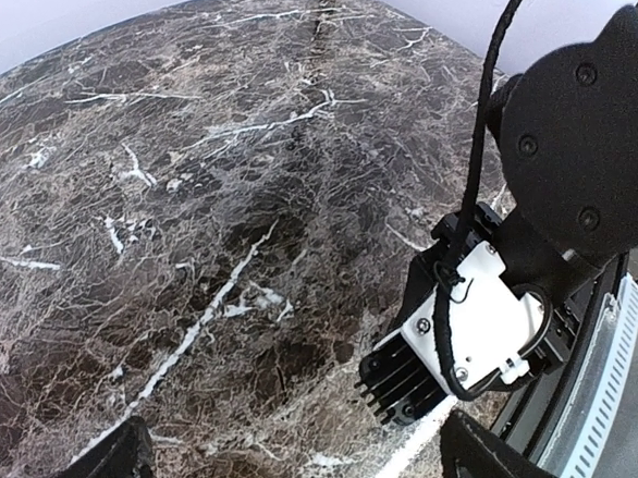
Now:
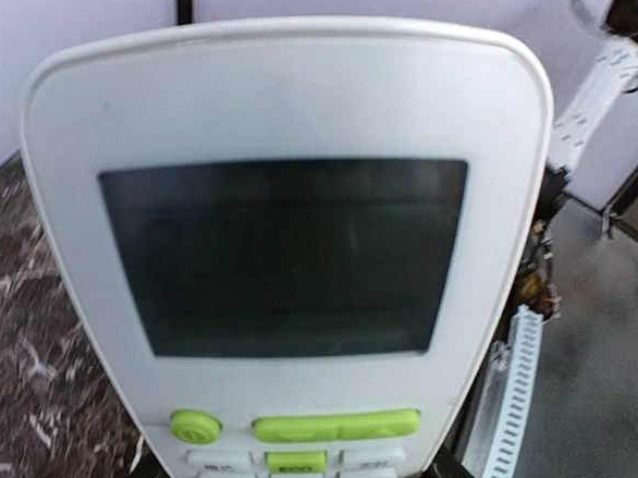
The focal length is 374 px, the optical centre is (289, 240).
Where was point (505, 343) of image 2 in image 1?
[615, 299]
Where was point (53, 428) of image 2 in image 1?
[131, 234]
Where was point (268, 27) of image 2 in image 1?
out of view
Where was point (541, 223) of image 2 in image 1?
out of view
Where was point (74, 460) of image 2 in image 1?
[145, 273]
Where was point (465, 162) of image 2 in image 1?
out of view
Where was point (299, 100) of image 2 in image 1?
out of view
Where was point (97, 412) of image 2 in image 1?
[193, 227]
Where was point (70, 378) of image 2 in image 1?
[171, 188]
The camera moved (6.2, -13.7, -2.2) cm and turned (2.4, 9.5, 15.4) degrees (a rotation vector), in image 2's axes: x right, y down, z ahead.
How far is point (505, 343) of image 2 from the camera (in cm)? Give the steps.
Same point in image 1: (615, 299)
Lens distortion: too large to triangulate
Estimated depth ≈ 38.9 cm
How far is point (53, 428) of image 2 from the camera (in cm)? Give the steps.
Same point in image 1: (131, 234)
Lens distortion: too large to triangulate
Estimated depth ≈ 28.4 cm
